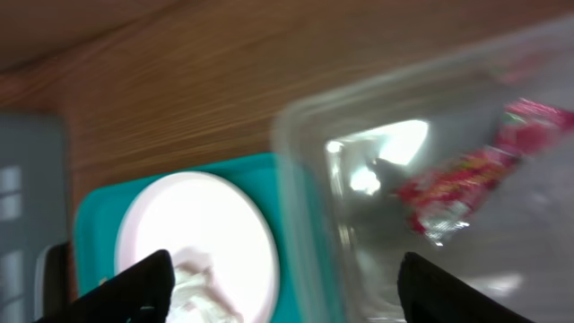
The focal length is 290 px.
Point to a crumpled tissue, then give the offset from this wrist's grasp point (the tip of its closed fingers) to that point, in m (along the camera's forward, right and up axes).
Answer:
[198, 292], offset (0.193, -0.085, -0.096)

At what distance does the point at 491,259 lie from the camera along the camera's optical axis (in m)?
0.22

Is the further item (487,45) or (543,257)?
(487,45)

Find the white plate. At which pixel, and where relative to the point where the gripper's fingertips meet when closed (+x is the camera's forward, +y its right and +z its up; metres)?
(202,223), offset (0.198, -0.083, -0.029)

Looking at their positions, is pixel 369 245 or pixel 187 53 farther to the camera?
pixel 187 53

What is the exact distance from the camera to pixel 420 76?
24.5 centimetres

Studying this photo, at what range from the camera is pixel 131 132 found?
13.50 inches

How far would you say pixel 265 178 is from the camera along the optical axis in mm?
282

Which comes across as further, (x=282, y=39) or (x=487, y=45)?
(x=282, y=39)

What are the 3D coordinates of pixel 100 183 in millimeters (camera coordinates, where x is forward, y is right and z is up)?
(356, -227, -29)

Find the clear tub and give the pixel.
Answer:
(305, 161)

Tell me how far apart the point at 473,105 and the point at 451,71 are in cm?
3.5

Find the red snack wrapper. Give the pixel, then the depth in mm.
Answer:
(466, 183), 193 mm

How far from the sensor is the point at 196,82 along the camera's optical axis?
31.6 centimetres

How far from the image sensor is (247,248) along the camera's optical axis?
27.0 centimetres

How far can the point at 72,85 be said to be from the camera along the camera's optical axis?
0.38 metres

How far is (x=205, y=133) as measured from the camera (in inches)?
12.20

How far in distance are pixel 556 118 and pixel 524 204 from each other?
0.208ft

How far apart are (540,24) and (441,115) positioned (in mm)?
97

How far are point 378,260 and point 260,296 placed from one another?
11.0 cm

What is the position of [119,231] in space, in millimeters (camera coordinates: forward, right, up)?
(339, -193, -84)
